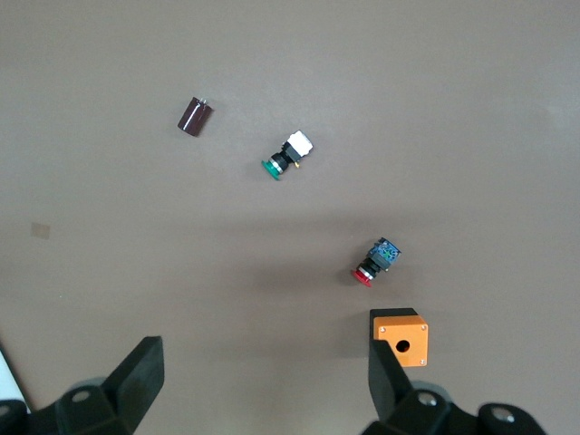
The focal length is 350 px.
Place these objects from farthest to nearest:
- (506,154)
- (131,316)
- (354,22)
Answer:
(131,316), (506,154), (354,22)

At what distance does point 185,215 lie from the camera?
1.864 feet

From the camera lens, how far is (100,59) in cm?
52.8

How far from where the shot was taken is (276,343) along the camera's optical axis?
23.87 inches

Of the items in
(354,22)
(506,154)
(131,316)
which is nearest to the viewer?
(354,22)

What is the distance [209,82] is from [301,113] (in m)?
0.148

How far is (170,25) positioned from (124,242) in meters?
0.345

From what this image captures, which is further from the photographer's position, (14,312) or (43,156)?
(14,312)

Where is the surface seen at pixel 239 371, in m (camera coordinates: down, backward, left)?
(0.268, -0.614, 0.092)

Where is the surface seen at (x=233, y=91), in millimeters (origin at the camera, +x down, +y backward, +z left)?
(-195, -538, 91)

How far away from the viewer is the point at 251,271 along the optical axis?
1.918 ft

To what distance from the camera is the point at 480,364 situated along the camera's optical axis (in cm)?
61.6

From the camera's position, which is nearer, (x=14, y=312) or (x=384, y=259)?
(x=384, y=259)

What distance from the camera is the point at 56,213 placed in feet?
1.856

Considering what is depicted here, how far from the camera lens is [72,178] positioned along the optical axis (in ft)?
1.826

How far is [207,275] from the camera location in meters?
0.585

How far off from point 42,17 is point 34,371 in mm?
579

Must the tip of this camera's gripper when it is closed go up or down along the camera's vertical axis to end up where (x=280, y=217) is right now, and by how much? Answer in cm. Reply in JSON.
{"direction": "up", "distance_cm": 6.3}

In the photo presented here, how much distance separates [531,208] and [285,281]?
1.387 feet

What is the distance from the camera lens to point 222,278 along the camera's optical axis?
58.6 centimetres

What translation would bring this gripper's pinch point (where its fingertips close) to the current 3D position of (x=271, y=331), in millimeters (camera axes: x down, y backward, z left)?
(133, -439, 25)

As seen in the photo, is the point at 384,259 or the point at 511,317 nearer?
the point at 384,259

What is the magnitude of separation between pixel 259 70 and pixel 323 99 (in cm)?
10.7

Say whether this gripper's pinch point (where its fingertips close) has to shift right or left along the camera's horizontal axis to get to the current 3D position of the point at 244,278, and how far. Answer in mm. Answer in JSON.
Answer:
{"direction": "left", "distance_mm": 69}

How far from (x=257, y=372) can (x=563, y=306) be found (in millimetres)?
542

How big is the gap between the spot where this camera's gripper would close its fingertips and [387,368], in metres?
0.061

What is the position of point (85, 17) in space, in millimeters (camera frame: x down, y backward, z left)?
(-300, -518, 308)
